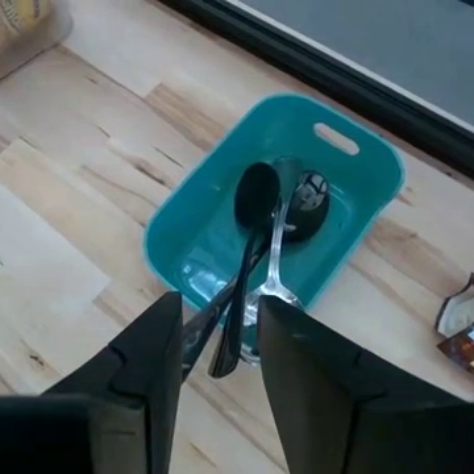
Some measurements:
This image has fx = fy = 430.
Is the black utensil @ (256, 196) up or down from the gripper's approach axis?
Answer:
down
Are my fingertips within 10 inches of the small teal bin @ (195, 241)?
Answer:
yep
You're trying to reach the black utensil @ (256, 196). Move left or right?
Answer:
right
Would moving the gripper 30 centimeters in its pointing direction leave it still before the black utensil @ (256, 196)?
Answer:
nope
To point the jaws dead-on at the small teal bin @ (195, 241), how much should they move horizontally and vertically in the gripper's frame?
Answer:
0.1 inches to the left and 2.0 inches down
